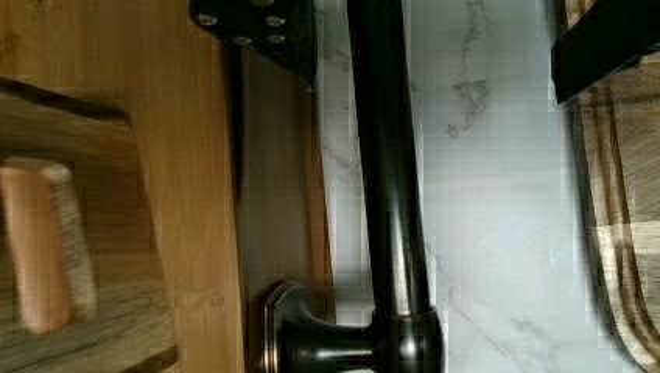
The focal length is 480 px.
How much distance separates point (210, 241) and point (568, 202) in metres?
0.182

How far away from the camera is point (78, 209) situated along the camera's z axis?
12.1 centimetres

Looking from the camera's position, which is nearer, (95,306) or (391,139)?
(95,306)

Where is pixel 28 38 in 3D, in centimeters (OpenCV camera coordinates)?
(-10.1, -4.7, 15.8)

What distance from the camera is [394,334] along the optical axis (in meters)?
0.173

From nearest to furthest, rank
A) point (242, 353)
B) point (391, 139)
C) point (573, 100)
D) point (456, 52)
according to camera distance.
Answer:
1. point (242, 353)
2. point (391, 139)
3. point (573, 100)
4. point (456, 52)

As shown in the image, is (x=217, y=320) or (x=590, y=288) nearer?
(x=217, y=320)

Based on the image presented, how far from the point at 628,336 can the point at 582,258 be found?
40 millimetres

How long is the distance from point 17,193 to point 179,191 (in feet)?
0.154

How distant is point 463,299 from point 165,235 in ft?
0.535

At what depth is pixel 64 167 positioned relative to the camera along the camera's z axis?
0.119 metres

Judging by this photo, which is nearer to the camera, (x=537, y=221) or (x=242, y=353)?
(x=242, y=353)

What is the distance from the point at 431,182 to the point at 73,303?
18.4cm

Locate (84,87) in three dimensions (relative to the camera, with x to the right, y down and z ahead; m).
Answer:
(-0.080, -0.030, 0.153)

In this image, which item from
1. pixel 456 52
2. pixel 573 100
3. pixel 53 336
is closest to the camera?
pixel 53 336

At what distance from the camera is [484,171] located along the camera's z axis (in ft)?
0.821

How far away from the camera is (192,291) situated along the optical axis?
0.144 metres

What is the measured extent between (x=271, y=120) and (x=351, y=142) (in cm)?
7.8

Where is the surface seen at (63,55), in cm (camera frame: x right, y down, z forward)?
(-8.8, -4.1, 15.5)

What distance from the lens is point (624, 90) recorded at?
0.736 ft

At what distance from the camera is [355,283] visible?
0.259 meters

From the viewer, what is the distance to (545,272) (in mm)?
242

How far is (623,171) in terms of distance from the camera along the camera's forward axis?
223 millimetres
